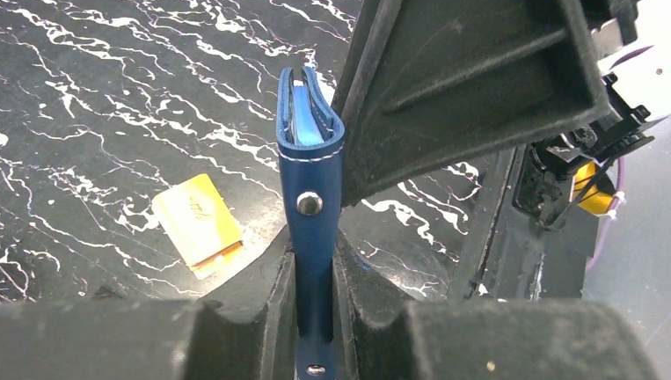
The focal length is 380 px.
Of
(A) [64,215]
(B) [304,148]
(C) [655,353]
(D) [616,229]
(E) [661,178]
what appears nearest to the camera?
(B) [304,148]

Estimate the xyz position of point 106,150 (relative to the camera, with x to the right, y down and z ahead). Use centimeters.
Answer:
(-25.6, -4.4, 41.2)

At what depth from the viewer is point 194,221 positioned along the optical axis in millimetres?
383

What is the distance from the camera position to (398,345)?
37 millimetres

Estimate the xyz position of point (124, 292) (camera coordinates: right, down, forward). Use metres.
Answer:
(-0.202, 0.098, 0.353)

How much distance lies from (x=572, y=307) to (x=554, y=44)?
8.8 centimetres

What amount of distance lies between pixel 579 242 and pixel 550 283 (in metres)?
0.08

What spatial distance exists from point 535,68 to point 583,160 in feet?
1.50

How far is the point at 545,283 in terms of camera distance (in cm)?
45.6

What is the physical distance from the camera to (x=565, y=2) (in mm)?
86

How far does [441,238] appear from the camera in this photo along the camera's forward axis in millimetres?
453

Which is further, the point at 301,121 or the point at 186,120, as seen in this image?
the point at 186,120

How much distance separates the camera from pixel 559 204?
19.88 inches

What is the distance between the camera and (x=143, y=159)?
1.367 feet

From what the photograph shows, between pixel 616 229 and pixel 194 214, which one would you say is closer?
pixel 194 214

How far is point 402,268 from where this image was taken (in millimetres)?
427

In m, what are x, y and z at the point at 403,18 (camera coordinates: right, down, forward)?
(0.018, -0.045, 0.101)

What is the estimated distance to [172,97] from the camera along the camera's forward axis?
18.15 inches

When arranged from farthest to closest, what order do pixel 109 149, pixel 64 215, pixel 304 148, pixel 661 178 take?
pixel 661 178, pixel 109 149, pixel 64 215, pixel 304 148

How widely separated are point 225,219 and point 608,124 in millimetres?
422

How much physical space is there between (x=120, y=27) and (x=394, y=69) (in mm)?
523

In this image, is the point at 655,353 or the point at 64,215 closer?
the point at 64,215

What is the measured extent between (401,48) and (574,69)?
43mm
